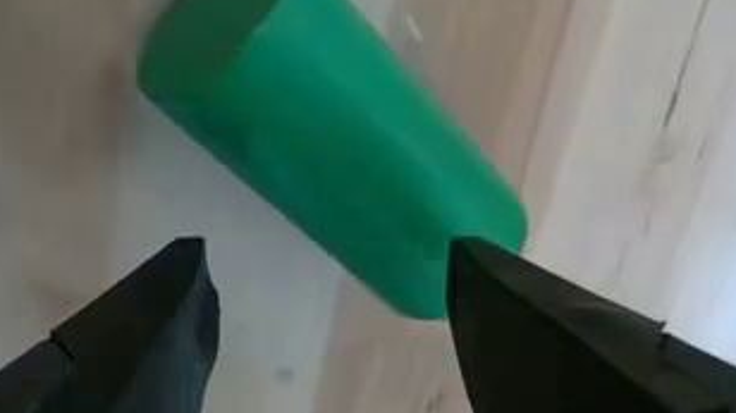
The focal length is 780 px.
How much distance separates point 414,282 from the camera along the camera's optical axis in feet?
0.396

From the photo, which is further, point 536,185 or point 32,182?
point 536,185

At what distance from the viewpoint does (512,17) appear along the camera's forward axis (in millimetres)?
137

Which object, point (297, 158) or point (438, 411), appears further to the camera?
point (438, 411)

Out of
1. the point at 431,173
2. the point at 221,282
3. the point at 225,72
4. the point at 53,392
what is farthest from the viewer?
the point at 221,282

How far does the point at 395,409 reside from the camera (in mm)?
174

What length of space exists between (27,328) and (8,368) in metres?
0.068

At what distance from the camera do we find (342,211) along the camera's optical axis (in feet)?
0.359

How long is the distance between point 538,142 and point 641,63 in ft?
0.081

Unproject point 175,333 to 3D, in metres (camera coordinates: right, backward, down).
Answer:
(-0.021, -0.085, 0.014)

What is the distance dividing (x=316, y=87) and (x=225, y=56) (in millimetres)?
13

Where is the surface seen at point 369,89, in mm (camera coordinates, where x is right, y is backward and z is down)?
(0, -105, -16)

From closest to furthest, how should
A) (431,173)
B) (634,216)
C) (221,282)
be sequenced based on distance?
(431,173) < (221,282) < (634,216)

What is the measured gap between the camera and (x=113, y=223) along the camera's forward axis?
12.6 centimetres

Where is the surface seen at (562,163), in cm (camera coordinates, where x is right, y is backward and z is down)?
(3.8, -15.8, -0.9)

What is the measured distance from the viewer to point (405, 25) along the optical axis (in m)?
0.130

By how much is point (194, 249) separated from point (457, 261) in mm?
35

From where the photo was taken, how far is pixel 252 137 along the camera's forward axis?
0.099 meters

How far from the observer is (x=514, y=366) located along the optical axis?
89 mm

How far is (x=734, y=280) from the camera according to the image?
19.8 centimetres

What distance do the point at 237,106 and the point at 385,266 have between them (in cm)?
3.6

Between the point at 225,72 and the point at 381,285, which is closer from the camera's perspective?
the point at 225,72

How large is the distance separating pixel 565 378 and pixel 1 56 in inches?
3.37
